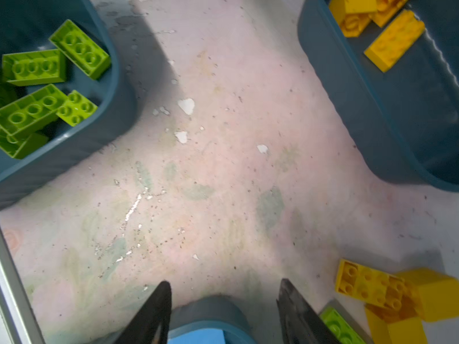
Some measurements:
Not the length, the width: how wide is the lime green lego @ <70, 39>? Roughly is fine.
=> Around 3 cm
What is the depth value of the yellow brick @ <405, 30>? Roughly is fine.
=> Around 22 cm
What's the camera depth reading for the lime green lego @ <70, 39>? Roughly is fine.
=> Around 22 cm
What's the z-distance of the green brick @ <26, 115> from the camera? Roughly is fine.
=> Around 20 cm
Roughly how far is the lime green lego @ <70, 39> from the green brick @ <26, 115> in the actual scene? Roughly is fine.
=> Around 10 cm
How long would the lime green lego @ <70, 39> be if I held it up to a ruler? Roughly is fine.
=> Around 7 cm
